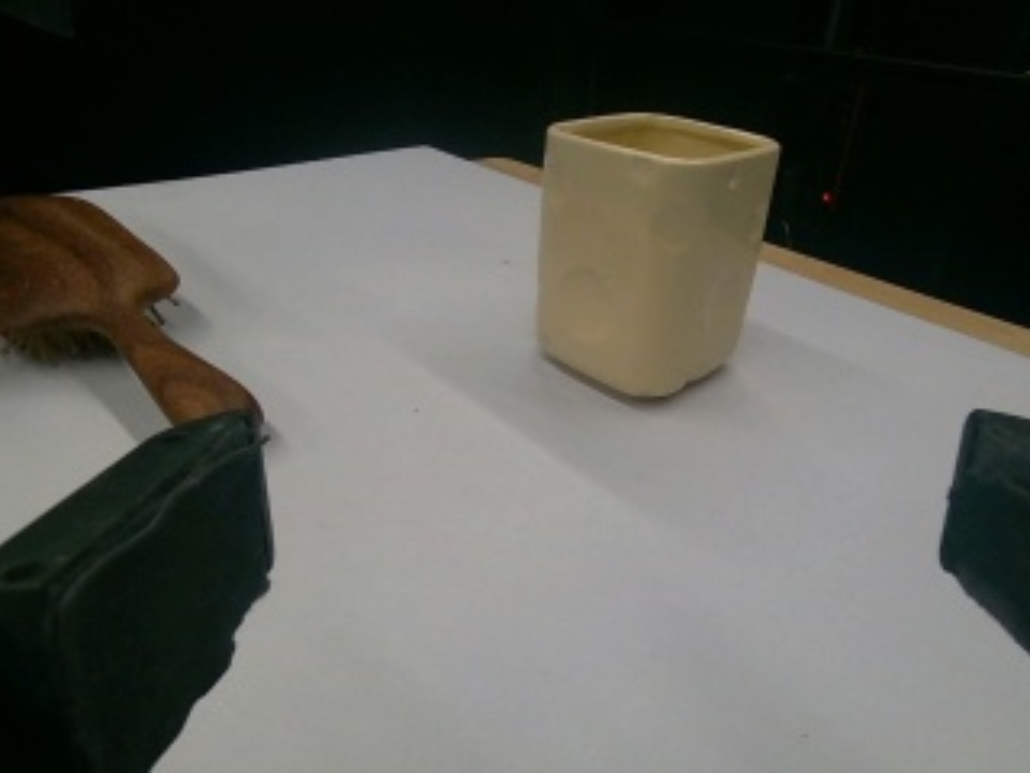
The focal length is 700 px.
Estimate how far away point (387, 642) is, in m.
0.202
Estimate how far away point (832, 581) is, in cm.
23.2
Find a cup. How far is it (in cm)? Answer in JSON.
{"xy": [658, 181], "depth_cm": 26.3}
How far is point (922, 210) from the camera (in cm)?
159.1
